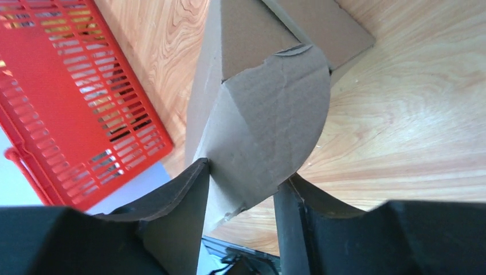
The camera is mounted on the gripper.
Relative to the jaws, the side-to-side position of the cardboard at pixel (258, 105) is 0.013 meters to the right.
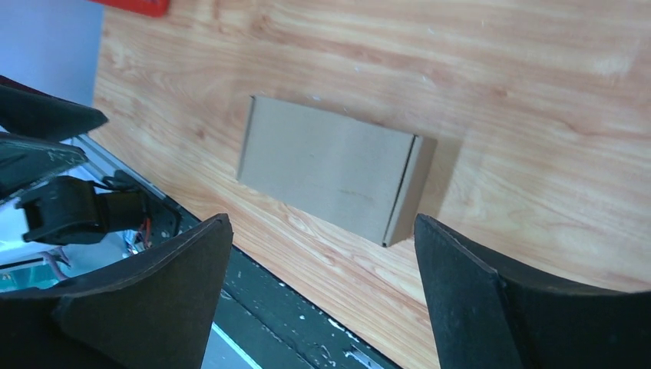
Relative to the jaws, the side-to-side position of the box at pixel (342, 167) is 0.023 meters to the right.
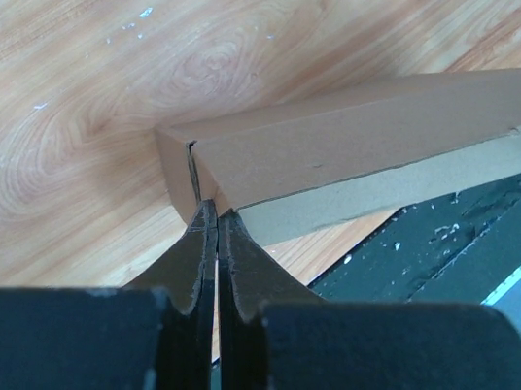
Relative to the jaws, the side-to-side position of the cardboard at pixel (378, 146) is 0.063 meters to the right.
